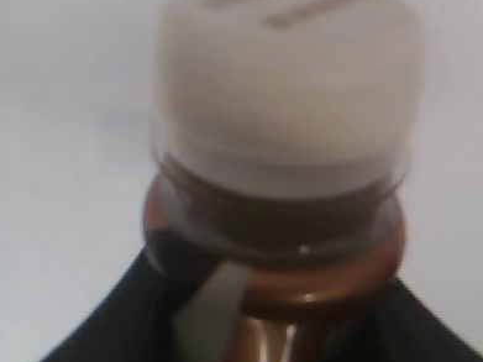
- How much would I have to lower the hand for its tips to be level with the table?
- 7.9 cm
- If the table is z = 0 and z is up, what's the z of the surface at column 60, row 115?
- 0.0 cm
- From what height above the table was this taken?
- 16.8 cm
